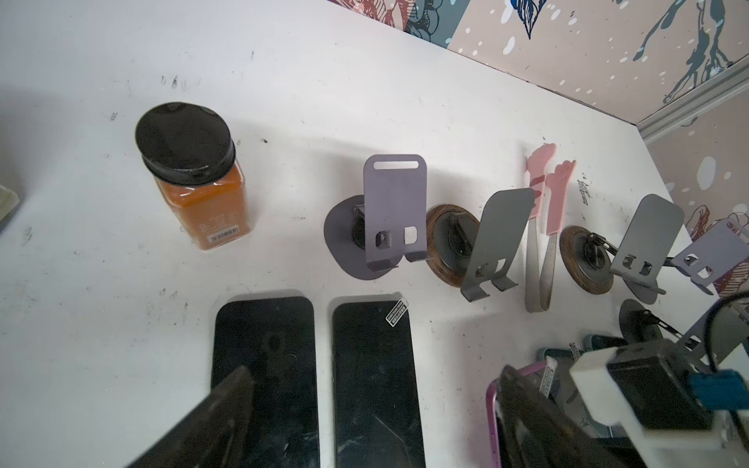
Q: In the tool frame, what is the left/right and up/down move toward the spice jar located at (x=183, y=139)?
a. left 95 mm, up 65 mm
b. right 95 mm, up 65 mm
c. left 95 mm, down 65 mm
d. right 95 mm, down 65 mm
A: a
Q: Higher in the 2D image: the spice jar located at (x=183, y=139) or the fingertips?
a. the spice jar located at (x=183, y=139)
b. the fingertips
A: a
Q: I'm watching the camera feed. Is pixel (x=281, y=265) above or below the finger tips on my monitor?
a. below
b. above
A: b
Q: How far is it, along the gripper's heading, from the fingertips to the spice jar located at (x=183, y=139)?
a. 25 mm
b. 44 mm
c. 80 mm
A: c
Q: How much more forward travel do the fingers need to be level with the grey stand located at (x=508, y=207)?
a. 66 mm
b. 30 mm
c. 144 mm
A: c
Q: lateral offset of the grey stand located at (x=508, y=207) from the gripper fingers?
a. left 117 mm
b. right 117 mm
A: b
